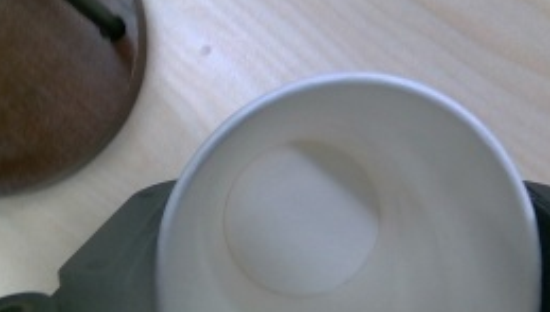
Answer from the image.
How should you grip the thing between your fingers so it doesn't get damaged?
Gently, without squeezing its sides in.
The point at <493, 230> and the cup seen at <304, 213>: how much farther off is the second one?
Close to 74 millimeters.
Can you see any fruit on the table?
No, none in view.
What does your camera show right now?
I'm looking down into an empty white cup between dark gripper fingers, above a light wood-grain surface with a round brown wooden object at the upper left.
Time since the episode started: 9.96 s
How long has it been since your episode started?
It has been 9.96 seconds since the episode started.
